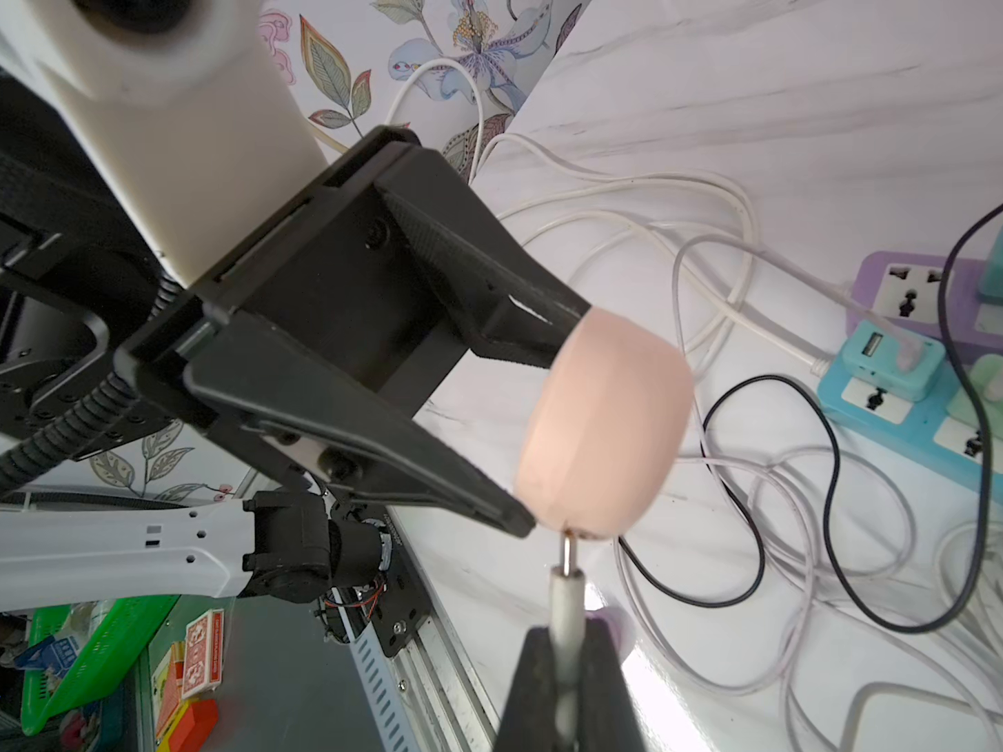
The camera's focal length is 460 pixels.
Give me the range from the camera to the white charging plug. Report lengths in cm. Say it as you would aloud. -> Eight centimetres.
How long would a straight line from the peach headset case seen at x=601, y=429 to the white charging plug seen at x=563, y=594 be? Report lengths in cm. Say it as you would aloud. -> Three centimetres.
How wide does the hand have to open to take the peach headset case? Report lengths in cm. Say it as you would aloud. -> Three centimetres.
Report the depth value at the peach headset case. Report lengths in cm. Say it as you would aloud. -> Eight centimetres.
